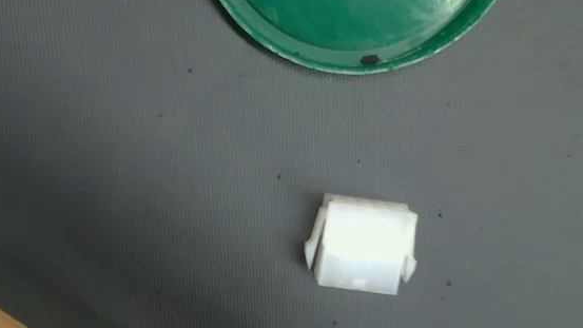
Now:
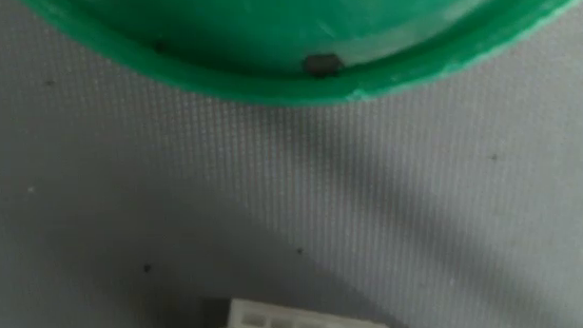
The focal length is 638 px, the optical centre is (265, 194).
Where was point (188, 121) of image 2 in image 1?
[304, 92]
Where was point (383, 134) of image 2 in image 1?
[397, 95]
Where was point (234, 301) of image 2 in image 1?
[325, 194]
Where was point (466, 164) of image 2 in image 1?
[437, 108]
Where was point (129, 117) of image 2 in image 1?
[276, 91]
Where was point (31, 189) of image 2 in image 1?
[223, 133]
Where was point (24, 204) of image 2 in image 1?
[218, 141]
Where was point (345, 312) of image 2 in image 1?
[383, 197]
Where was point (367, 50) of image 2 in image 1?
[390, 51]
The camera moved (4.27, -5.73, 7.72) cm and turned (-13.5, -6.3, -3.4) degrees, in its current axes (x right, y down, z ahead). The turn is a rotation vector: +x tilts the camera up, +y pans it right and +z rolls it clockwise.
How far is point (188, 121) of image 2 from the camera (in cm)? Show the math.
In image 1: (304, 92)
Lens distortion: small
Without the rotation = (304, 92) rotated by (13.5, 6.3, 3.4) degrees = (392, -69)
Disparity in x = 392 − 188 = 204 px
Pixels from centre = 392 − 265 = 127 px
Depth = (focal length × move right − pixels from centre × move ahead) / disparity = (638 × 4.27 − 127 × 7.72) / 204 = (2724.26 − 980.44) / 204 = 1743.82 / 204 = 8.5 cm
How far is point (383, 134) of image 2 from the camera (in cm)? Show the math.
In image 1: (397, 95)
Lens distortion: small
Without the rotation = (397, 95) rotated by (13.5, 6.3, 3.4) degrees = (495, -63)
Disparity in y = -63 − 134 = -197 px
Pixels from centre = -63 − 194 = -257 px
Depth = (focal length × move down − pixels from centre × move ahead) / disparity = (638 × (-5.73) − (-257) × 7.72) / (-197) = (-3655.74 − (-1984.04)) / (-197) = -1671.7 / (-197) = 8.5 cm
